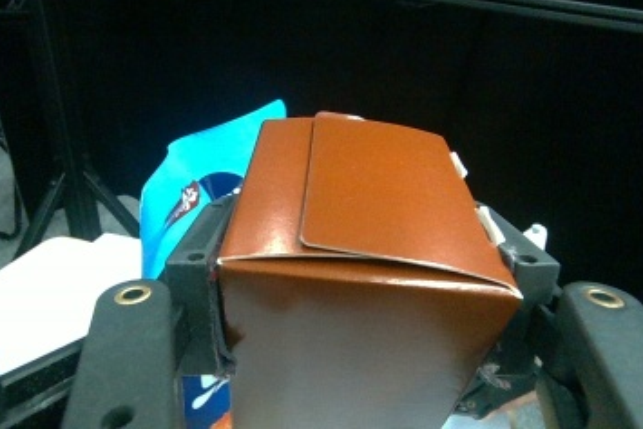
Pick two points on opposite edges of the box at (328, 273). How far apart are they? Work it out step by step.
Physical size ≈ 5.3 cm
Opposite edges: (220, 273), (509, 273)
Size in the image = 509 - 220 = 289 px
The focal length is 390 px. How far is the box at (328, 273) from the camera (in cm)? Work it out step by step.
Distance = focal length × physical size / size in the image = 390 × 5.3 / 289 = 7.2 cm
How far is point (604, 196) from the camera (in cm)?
95.5
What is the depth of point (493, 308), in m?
0.071
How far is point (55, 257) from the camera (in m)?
0.500
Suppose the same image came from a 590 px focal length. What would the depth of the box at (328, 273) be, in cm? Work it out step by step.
Distance = focal length × physical size / size in the image = 590 × 5.3 / 289 = 10.8 cm
